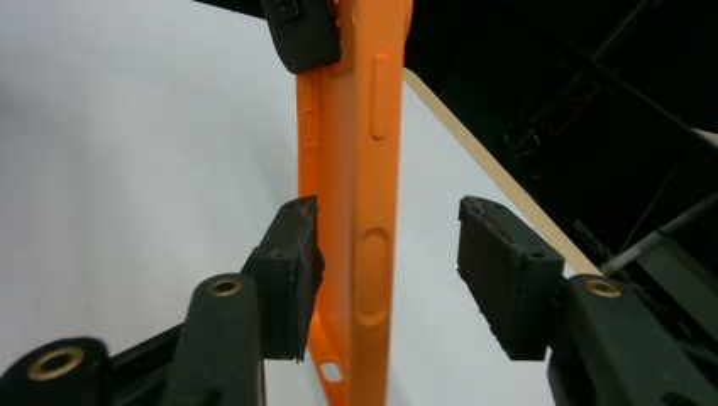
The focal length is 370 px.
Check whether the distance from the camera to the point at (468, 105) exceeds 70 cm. Yes
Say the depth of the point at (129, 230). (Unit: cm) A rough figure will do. 21 cm, roughly.
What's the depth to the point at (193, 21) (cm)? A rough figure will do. Maybe 42 cm.
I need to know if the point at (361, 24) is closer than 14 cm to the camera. Yes
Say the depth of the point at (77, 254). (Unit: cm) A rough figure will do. I'd say 19 cm.
